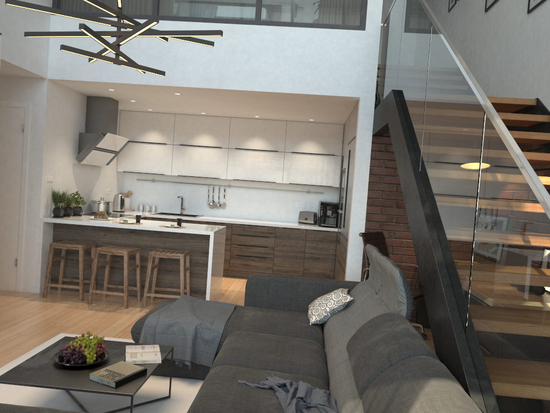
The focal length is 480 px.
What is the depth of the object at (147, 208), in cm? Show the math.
Endpoints: (137, 209), (156, 209)
True span ≈ 29.5 cm
Span in the image = 156 − 137 = 19 px
Distance from the camera = focal length × true span / span in the image = 480 × 29.5 / 19 = 745.3 cm
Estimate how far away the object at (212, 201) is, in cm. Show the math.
Endpoints: (213, 186), (213, 208)
True span ≈ 35.4 cm
Span in the image = 208 − 186 = 22 px
Distance from the camera = focal length × true span / span in the image = 480 × 35.4 / 22 = 772.4 cm
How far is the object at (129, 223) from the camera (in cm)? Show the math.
Endpoints: (116, 222), (143, 224)
True span ≈ 31.2 cm
Span in the image = √((143 − 116)² + (224 − 222)²) = 27 px
Distance from the camera = focal length × true span / span in the image = 480 × 31.2 / 27 = 554.7 cm
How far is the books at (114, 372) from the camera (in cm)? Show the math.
Endpoints: (89, 378), (146, 368)
True span ≈ 30.0 cm
Span in the image = √((146 − 89)² + (378 − 368)²) = 58 px
Distance from the camera = focal length × true span / span in the image = 480 × 30.0 / 58 = 248.3 cm
